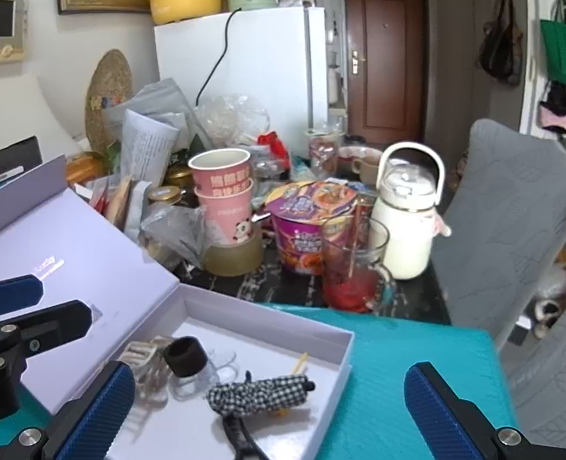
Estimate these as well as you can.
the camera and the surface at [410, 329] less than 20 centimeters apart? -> No
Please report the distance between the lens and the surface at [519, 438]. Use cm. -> Looks like 5.8 centimeters.
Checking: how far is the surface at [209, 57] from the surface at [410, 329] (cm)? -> ~88.5 centimeters
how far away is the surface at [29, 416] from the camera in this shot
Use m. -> Estimated at 0.275 meters.
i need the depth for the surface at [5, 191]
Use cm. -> That's 30.9 centimeters.
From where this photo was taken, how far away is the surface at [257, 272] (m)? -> 0.528 meters from the camera.
